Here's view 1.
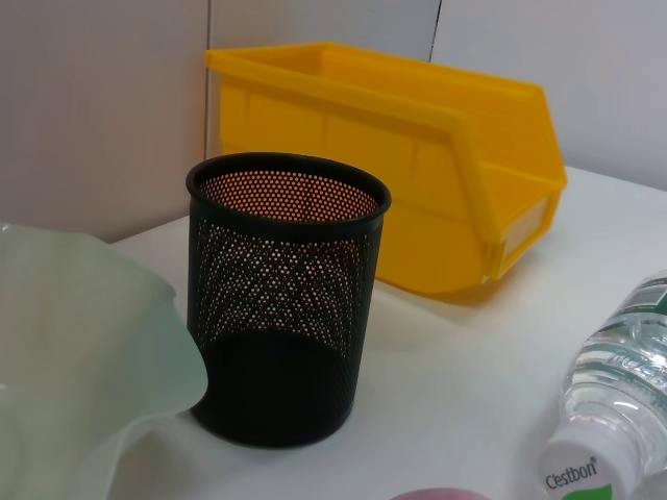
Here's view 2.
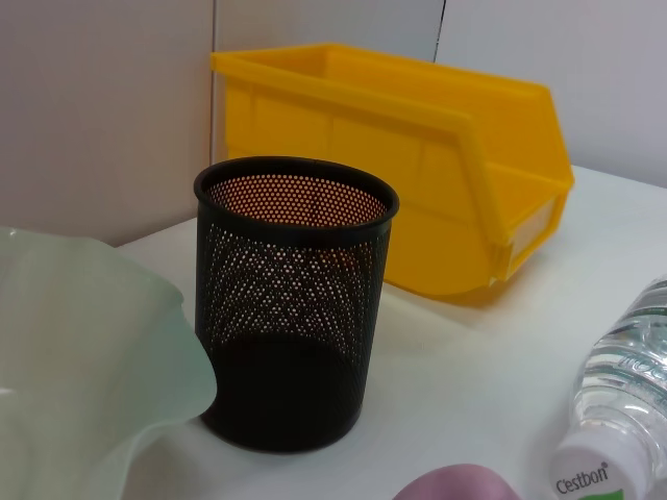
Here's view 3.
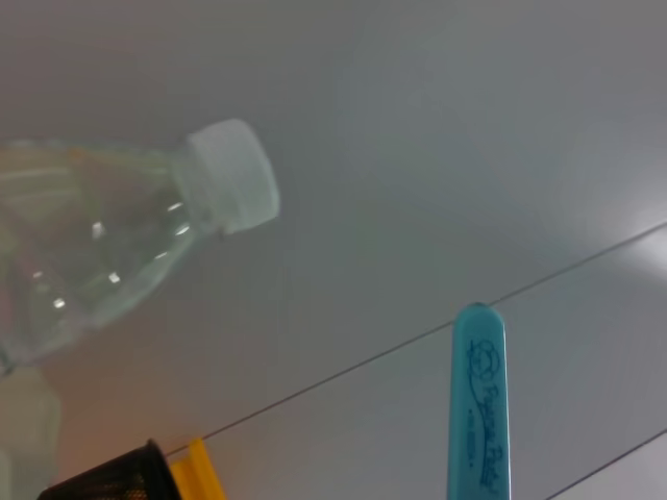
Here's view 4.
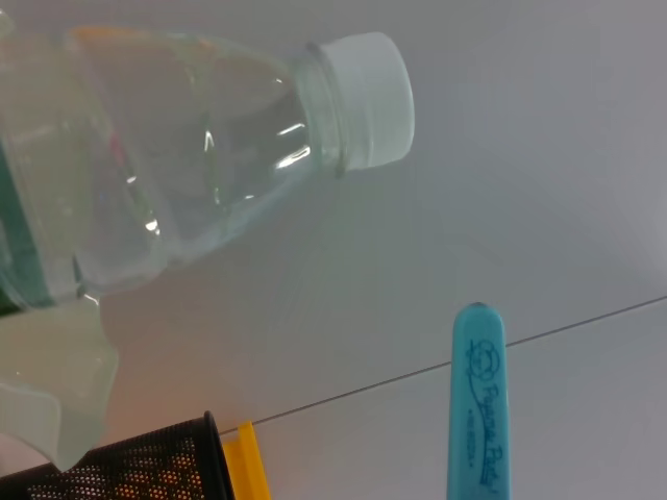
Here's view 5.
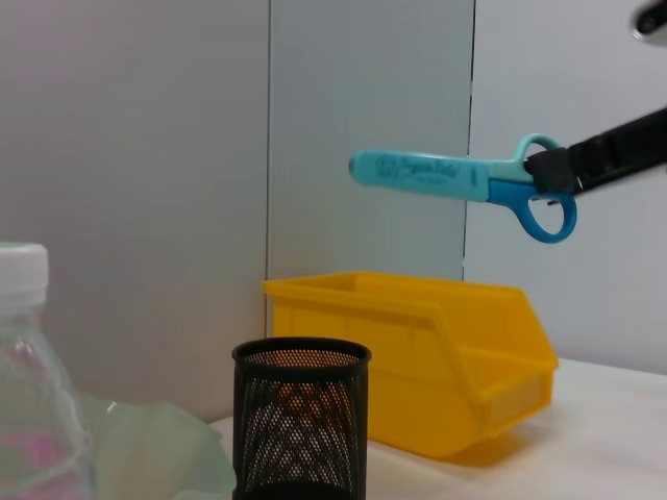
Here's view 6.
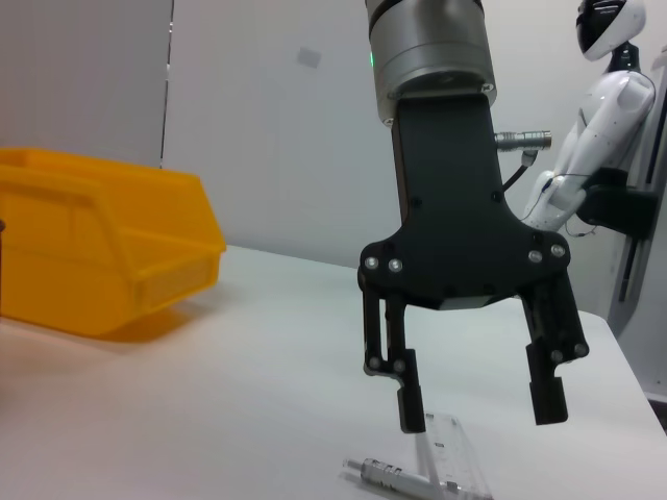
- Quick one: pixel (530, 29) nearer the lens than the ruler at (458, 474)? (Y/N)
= N
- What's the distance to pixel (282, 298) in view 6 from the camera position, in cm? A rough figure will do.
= 65
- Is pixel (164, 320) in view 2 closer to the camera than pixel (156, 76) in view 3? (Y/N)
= Y
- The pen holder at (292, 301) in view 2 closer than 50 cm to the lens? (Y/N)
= Y
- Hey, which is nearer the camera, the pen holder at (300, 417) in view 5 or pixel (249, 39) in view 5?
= pen holder at (300, 417) in view 5
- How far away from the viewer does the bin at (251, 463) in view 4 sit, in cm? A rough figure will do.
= 47
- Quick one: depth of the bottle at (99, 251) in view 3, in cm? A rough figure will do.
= 16
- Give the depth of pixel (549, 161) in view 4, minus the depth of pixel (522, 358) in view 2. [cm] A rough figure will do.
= 13
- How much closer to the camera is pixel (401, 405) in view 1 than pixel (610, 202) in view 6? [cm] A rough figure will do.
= 158
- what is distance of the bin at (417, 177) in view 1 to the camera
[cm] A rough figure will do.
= 36
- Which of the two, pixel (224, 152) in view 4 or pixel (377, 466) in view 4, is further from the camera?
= pixel (377, 466) in view 4
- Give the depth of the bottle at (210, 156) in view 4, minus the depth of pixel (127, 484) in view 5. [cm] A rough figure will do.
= -26
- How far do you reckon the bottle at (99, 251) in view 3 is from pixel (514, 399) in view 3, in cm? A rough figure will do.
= 64
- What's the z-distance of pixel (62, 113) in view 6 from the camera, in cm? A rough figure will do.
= 80
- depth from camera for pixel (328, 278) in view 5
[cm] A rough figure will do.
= 63
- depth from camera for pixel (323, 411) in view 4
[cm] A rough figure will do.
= 54
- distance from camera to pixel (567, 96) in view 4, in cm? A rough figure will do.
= 46
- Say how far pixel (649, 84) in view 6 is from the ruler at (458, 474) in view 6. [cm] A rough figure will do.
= 174
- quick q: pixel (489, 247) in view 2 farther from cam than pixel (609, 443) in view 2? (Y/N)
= Y
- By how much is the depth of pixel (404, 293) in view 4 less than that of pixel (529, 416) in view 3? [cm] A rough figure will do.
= 25
